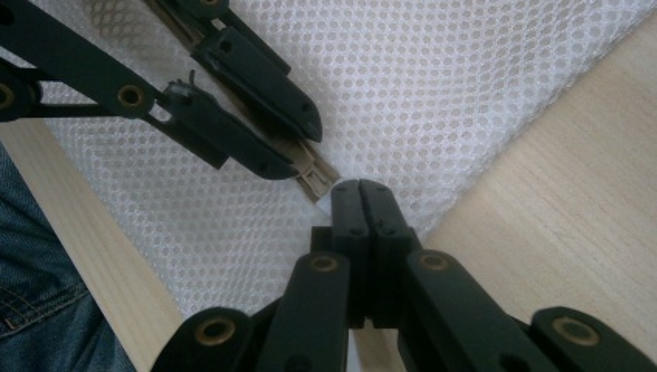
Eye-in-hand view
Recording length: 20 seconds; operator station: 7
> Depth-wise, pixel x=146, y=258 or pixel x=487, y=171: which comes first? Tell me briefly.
Should be pixel x=487, y=171.
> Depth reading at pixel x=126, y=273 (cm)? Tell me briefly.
It's about 13.8 cm away.
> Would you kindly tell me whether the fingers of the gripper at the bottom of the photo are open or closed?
Closed, or nearly so
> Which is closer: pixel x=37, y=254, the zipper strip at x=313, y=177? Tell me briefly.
The zipper strip at x=313, y=177 sits closer.
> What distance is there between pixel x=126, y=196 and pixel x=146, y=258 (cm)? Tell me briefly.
Best guess: 2.5 cm.
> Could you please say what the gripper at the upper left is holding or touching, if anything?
A brownish zipper-like strip
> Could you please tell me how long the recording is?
The recording is 20 seconds long.
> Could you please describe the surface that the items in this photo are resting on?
They are resting on a light wood-grain surface, such as a tabletop.
